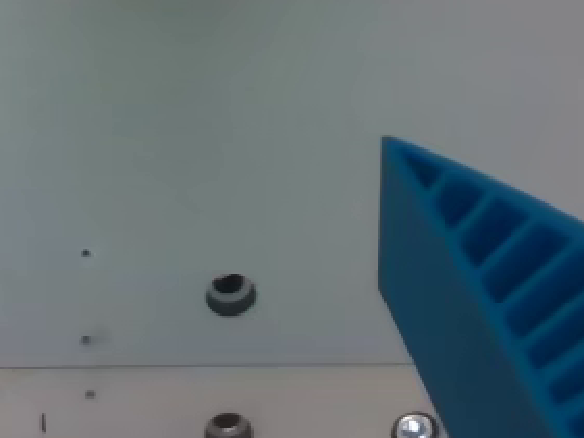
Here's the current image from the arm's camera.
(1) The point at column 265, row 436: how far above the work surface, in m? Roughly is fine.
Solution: 0.00
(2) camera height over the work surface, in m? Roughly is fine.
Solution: 0.39
